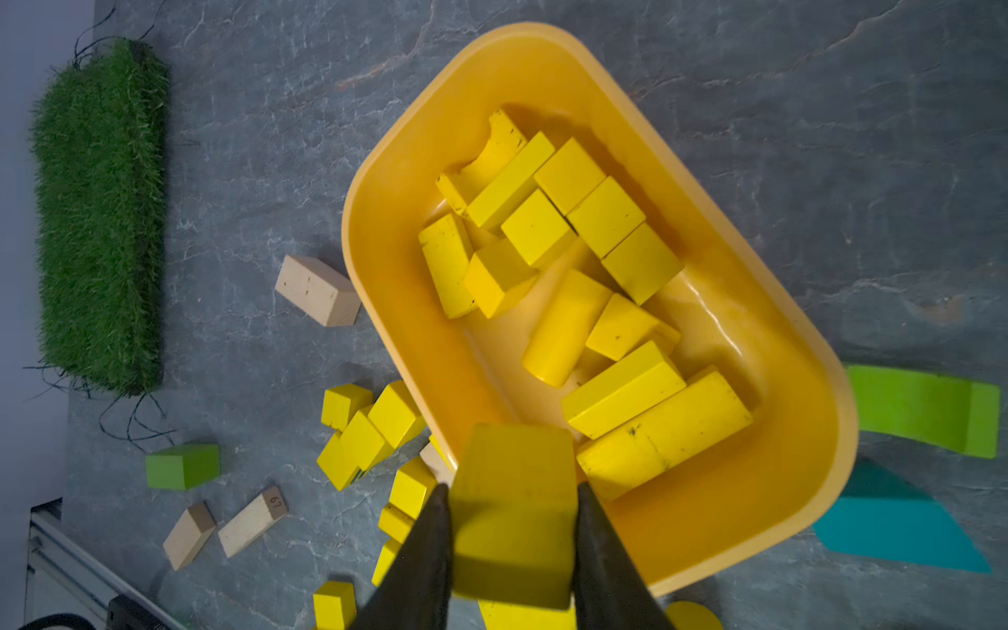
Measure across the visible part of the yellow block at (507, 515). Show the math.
Actual size ≈ 2.8 cm
Opposite edges: (450, 512), (575, 519)
Size in pixels = √((575 - 450)² + (519 - 512)²) = 125 px
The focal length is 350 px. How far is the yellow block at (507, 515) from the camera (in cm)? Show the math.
Depth = focal length × actual size / size in pixels = 350 × 2.8 / 125 = 7.8 cm
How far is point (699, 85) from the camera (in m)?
0.200
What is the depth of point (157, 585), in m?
0.384
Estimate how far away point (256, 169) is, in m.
0.325
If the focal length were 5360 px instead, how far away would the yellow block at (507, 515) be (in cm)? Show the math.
Depth = focal length × actual size / size in pixels = 5360 × 2.8 / 125 = 120.1 cm
